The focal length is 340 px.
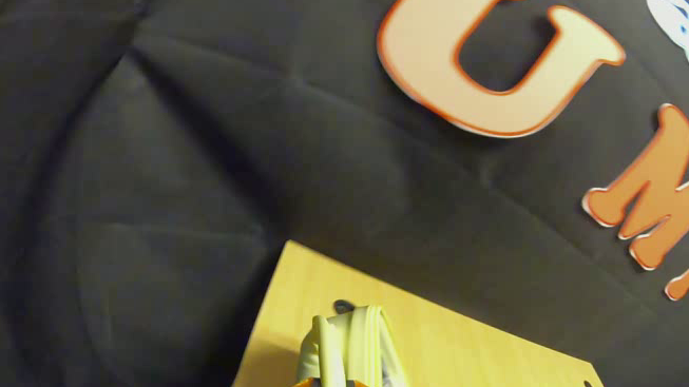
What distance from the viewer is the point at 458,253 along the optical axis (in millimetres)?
621

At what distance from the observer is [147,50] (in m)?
0.464

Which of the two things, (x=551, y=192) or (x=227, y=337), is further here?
(x=227, y=337)

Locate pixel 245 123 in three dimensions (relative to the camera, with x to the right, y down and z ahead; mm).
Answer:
(-164, -137, 541)

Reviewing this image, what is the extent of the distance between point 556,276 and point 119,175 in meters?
0.920

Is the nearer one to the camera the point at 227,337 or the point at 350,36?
the point at 350,36

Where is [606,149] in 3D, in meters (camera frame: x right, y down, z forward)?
(0.468, -0.116, 0.473)

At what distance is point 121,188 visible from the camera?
0.523m

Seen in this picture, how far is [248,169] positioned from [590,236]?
2.284 feet

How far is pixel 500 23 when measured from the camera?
398 mm

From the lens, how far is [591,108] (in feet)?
1.444

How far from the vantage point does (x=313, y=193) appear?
599 mm

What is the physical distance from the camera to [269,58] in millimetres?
481

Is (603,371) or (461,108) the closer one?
(461,108)

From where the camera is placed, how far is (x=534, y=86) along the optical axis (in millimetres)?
439

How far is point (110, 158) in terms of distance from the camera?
0.500 m

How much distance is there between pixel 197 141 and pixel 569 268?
80.8 centimetres

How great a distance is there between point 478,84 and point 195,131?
0.466 meters

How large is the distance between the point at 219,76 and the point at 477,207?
0.499m

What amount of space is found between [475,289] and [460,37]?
562 millimetres

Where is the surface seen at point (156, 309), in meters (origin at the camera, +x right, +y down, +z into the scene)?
(-0.420, 0.277, 0.624)
